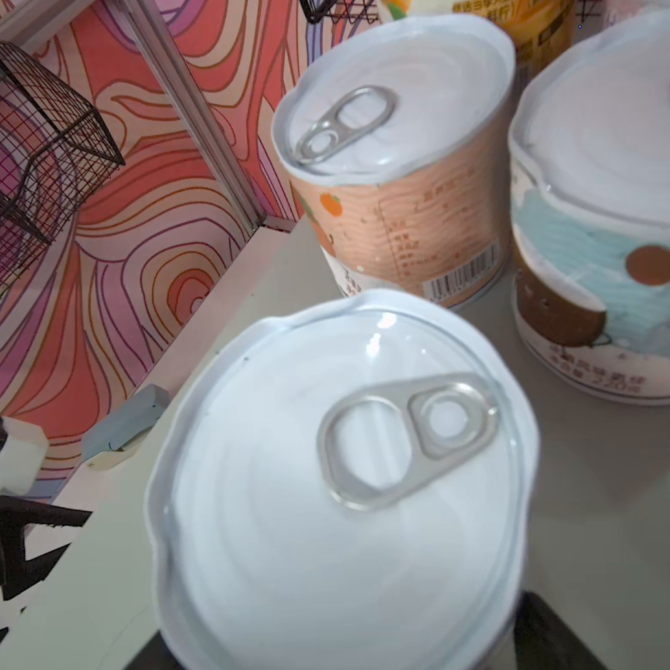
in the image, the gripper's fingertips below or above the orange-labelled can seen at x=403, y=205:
below
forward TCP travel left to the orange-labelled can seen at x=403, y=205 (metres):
0.068
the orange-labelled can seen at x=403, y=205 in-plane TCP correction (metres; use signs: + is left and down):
[-0.016, -0.071]
